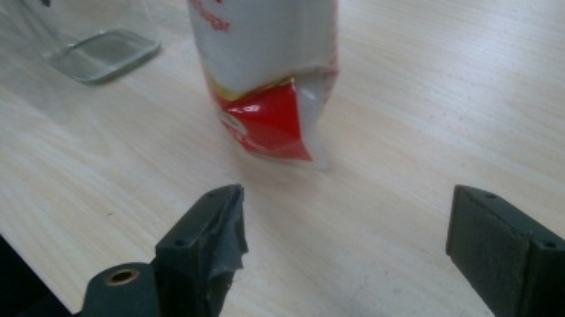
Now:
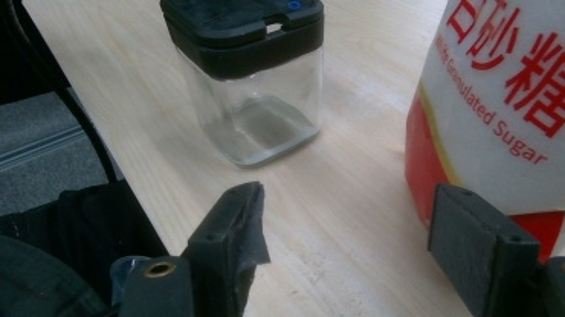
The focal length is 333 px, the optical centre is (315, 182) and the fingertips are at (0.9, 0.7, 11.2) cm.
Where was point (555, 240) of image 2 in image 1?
[297, 122]
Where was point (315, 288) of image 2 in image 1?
[130, 207]
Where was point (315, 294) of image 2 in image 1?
[130, 211]
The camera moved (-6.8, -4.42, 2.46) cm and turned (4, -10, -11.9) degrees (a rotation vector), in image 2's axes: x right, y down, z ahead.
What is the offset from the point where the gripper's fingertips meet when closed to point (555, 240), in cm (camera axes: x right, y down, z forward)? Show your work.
Match in image 1: (297, 122)
Lens distortion: small
With the camera's turn undone = (297, 122) rotated by (-4, 10, 11.9) degrees = (365, 149)
Shift in x = 365 - 555 = -190 px
Pixels from centre = 365 - 315 = 50 px
Depth = (focal length * move right - pixels from centre * move ahead) / shift = (333 * (-6.8) - 50 * 2.46) / (-190) = (-2264.4 - 123) / (-190) = -2387.4 / (-190) = 12.6 cm
Right of the camera = (x - centre x) * depth / focal length = (555 - 315) * 12.6 / 333 = 9.1 cm
Down from the camera = (y - centre y) * depth / focal length = (240 - 182) * 12.6 / 333 = 2.2 cm
Offset = (right, down, depth) - fingertips = (9.1, 2.2, 12.6) - (0.9, 0.7, 11.2) = (8.2, 1.5, 1.4) cm
Is that point where the fingertips would close? no
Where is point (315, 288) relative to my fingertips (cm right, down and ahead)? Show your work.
Match in image 1: (130, 207)
Lens distortion: small
With the camera's turn undone = (130, 207) rotated by (-4, 10, 11.9) degrees = (196, 197)
Shift in x = 196 - 315 = -119 px
Pixels from centre = 196 - 315 = -119 px
Depth = (focal length * move right - pixels from centre * move ahead) / shift = (333 * (-6.8) - (-119) * 2.46) / (-119) = (-2264.4 - (-292.74)) / (-119) = -1971.66 / (-119) = 16.6 cm
Right of the camera = (x - centre x) * depth / focal length = (315 - 315) * 16.6 / 333 = 0.0 cm
Down from the camera = (y - centre y) * depth / focal length = (288 - 182) * 16.6 / 333 = 5.3 cm
Offset = (right, down, depth) - fingertips = (0.0, 5.3, 16.6) - (0.9, 0.7, 11.2) = (-0.9, 4.6, 5.4) cm
Is that point where the fingertips would close? no
